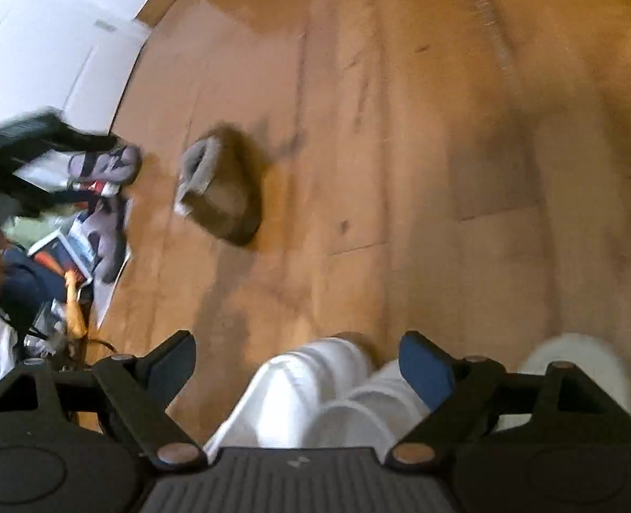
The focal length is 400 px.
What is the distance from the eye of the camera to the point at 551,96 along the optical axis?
0.856 feet

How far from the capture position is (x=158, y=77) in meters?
1.109

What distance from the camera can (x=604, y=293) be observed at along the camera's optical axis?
22.0 cm

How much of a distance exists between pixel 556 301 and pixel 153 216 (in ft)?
2.340

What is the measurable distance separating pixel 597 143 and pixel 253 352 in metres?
0.391

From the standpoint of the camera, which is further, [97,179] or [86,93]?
[86,93]

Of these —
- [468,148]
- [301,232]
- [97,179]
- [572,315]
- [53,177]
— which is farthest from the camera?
[53,177]

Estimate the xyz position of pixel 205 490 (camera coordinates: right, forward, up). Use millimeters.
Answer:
(-15, 49, -34)

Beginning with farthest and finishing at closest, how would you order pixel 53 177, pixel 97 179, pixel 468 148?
pixel 53 177
pixel 97 179
pixel 468 148

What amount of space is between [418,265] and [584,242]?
0.459 ft

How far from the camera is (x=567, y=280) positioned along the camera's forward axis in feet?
0.796

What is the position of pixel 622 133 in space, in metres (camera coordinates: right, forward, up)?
(0.231, 0.226, 0.090)

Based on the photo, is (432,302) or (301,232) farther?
(301,232)

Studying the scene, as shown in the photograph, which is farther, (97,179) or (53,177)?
(53,177)

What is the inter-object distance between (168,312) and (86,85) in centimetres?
134.1

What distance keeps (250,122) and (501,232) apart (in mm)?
420

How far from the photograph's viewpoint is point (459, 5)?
13.48 inches

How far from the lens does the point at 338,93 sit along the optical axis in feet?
1.467

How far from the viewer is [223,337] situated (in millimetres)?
481

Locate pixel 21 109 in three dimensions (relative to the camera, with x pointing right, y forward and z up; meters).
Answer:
(-1.151, 1.193, 0.575)

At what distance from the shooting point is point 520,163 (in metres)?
0.286

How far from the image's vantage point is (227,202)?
0.459 metres

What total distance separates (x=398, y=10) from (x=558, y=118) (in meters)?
0.254
